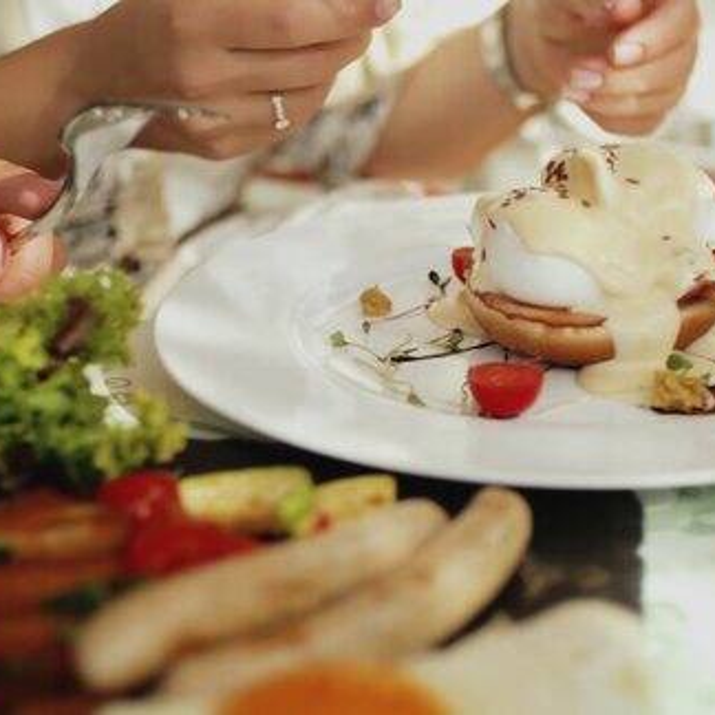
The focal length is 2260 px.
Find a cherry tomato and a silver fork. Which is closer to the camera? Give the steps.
Cherry tomato: pixel (182, 548), depth: about 55.6 cm
Silver fork: pixel (95, 151), depth: about 71.7 cm
Compare the depths: 55.6 < 71.7
Closer to the camera: cherry tomato
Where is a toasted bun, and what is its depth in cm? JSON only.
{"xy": [577, 336], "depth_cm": 74.0}
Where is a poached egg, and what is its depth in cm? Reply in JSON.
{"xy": [607, 254], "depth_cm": 73.9}
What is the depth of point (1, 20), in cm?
110.5
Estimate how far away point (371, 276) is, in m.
0.81
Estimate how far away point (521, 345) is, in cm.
75.1
